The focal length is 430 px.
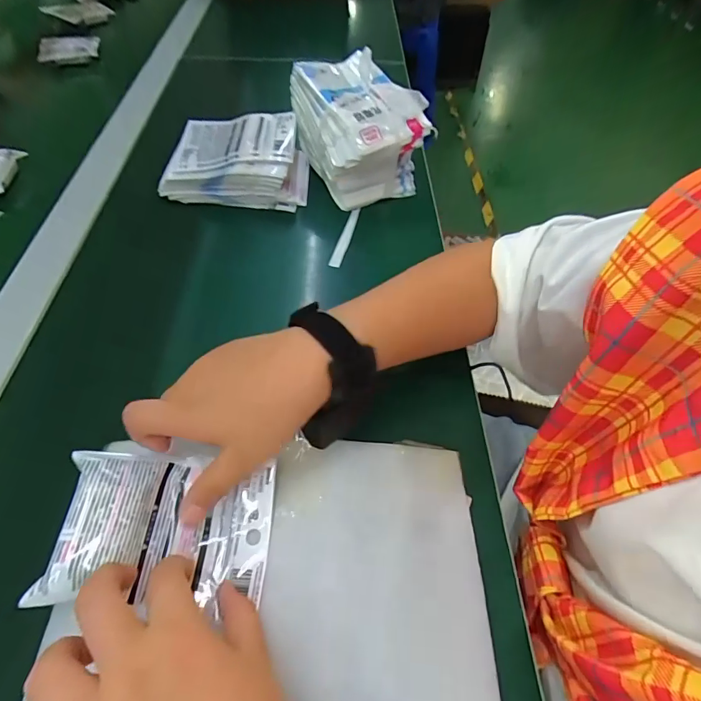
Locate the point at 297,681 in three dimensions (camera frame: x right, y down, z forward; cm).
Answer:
(-3.0, 18.6, 23.9)

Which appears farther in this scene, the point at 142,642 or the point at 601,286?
the point at 601,286

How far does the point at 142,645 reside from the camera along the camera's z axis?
0.627ft

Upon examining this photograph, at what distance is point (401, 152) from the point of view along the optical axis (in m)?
0.496

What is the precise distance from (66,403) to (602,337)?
663 mm

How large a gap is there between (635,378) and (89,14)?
3.635ft

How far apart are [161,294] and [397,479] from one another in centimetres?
41.8

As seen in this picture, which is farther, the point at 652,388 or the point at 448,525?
the point at 448,525

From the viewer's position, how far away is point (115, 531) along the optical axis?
256 millimetres

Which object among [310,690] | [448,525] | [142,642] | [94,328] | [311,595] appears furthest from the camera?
[94,328]

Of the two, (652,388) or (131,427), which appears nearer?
(652,388)

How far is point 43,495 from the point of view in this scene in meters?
0.605

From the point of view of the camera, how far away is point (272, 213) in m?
0.512

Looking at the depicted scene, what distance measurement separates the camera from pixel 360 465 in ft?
1.015

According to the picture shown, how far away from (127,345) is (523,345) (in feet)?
1.717

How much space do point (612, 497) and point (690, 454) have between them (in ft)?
0.172

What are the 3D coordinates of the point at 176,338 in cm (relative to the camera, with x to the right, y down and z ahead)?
(-24.6, -1.7, 60.2)

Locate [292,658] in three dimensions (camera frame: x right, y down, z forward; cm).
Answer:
(-3.3, 17.7, 24.5)

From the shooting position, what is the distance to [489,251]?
1.073 feet

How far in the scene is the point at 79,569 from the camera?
0.793ft

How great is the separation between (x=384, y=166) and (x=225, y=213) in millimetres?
199

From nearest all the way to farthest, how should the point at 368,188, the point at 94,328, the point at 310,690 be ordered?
the point at 310,690 < the point at 368,188 < the point at 94,328

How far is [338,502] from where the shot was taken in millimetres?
296
